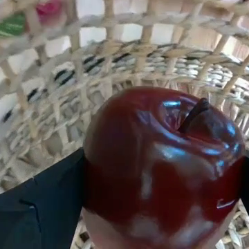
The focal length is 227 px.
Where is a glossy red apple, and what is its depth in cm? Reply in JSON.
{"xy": [164, 166], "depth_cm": 7.6}
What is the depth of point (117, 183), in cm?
8.1
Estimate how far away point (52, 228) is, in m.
0.068
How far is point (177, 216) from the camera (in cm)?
7.8
